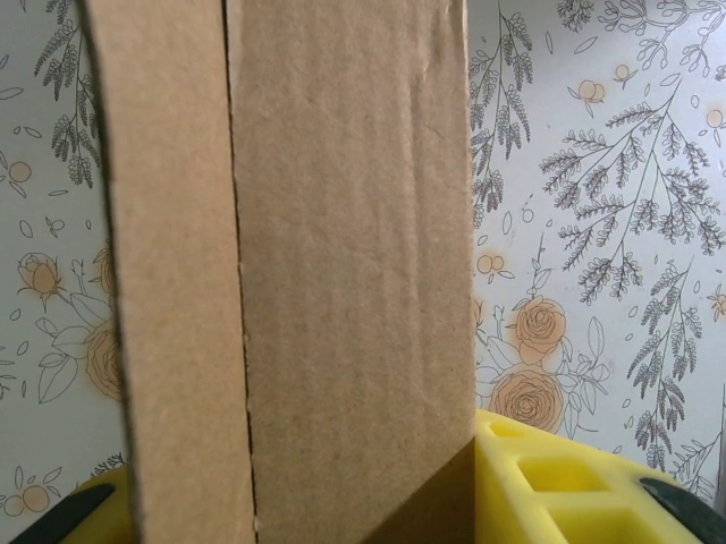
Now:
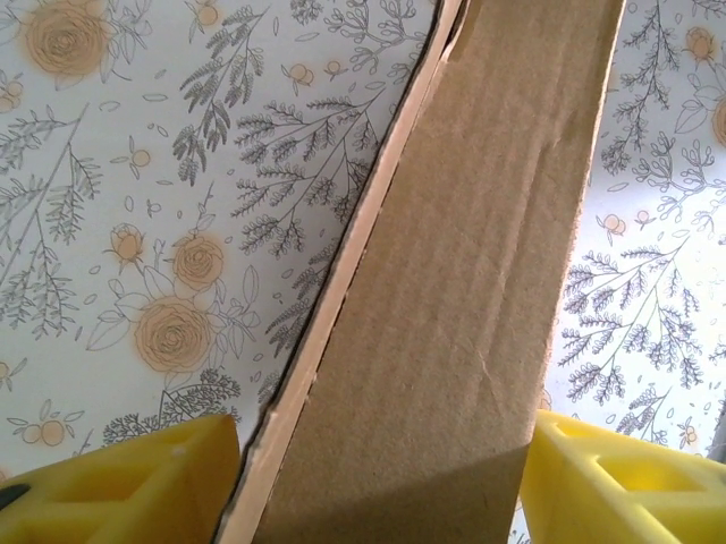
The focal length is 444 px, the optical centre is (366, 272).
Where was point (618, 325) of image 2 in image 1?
[620, 207]
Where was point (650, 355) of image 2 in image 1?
[662, 230]
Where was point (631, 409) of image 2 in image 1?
[653, 295]
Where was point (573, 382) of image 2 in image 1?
[583, 284]
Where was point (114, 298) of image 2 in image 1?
[48, 339]
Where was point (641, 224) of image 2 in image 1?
[622, 82]
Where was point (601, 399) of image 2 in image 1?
[618, 293]
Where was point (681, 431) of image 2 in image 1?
[712, 302]
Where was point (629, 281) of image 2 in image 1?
[621, 153]
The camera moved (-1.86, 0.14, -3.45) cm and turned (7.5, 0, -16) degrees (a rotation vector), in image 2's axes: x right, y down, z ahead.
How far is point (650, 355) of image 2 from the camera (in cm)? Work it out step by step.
In image 1: (662, 230)
Lens distortion: small
With the camera's turn undone = (662, 230) rotated by (-7.5, 0, 16) degrees = (656, 371)
Parallax in y = 371 - 355 = 16 px
Pixels from centre = 371 - 272 = 99 px
Depth = (focal length · move down - pixels from centre · move ahead) / parallax = (444 · 0.14 - 99 · (-3.45)) / 16 = (62.16 - (-341.55)) / 16 = 403.71 / 16 = 25.2 cm
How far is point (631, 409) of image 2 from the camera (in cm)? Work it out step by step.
In image 1: (653, 295)
Lens distortion: small
With the camera's turn undone = (653, 295) rotated by (-7.5, 0, 16) degrees = (635, 434)
Parallax in y = 434 - 409 = 25 px
Pixels from centre = 434 - 272 = 162 px
Depth = (focal length · move down - pixels from centre · move ahead) / parallax = (444 · 0.14 - 162 · (-3.45)) / 25 = (62.16 - (-558.9)) / 25 = 621.06 / 25 = 24.8 cm
